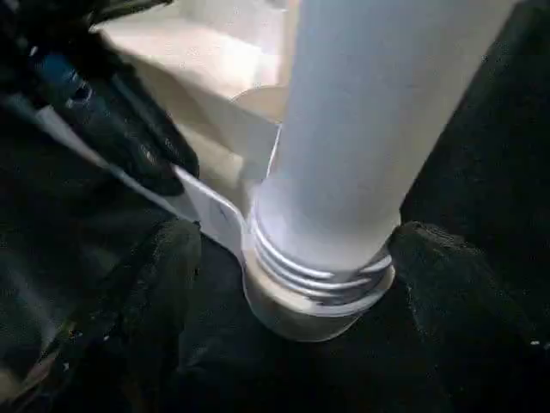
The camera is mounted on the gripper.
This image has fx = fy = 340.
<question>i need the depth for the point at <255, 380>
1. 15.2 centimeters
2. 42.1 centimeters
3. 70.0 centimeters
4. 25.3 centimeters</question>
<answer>1</answer>
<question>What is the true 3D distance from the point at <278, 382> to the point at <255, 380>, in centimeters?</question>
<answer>1.0 centimeters</answer>
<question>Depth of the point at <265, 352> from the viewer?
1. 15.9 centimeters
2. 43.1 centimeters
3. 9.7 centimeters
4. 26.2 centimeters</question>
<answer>1</answer>
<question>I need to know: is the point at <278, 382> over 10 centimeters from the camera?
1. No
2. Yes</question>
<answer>2</answer>
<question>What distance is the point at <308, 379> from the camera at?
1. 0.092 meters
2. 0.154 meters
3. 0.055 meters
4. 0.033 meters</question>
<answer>2</answer>
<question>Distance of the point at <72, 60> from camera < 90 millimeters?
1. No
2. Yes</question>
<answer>1</answer>
